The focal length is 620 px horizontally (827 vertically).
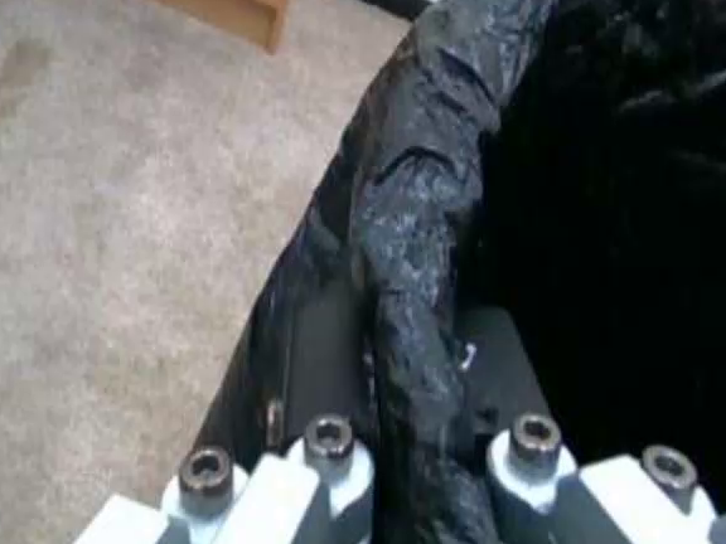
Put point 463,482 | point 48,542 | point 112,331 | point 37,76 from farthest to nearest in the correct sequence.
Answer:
point 37,76
point 112,331
point 48,542
point 463,482

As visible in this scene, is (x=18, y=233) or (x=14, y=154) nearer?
(x=18, y=233)

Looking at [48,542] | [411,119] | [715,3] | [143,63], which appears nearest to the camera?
[411,119]

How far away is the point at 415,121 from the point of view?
0.118 m

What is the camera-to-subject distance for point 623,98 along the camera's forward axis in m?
0.178

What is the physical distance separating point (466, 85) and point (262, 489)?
0.078 m

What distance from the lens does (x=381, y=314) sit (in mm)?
97

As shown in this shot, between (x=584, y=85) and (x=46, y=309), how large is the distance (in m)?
0.489

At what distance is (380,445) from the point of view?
0.090 metres

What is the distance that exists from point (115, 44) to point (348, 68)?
0.383 meters

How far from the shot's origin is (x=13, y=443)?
0.439m

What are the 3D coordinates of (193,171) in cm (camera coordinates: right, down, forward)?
(-19.7, -8.8, 71.7)

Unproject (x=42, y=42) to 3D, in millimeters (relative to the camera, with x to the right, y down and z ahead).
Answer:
(-401, -216, 759)

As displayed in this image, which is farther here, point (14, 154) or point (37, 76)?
point (37, 76)

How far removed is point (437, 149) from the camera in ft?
0.379

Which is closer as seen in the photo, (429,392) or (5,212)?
(429,392)

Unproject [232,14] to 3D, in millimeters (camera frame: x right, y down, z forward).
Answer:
(-201, -300, 957)

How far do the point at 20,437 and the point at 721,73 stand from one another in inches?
18.25

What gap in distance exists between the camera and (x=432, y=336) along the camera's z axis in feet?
0.311

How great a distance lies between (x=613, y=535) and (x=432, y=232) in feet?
0.160

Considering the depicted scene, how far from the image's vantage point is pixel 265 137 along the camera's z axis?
2.698 ft

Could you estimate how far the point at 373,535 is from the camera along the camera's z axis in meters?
0.089

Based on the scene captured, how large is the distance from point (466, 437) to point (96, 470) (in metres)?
0.433
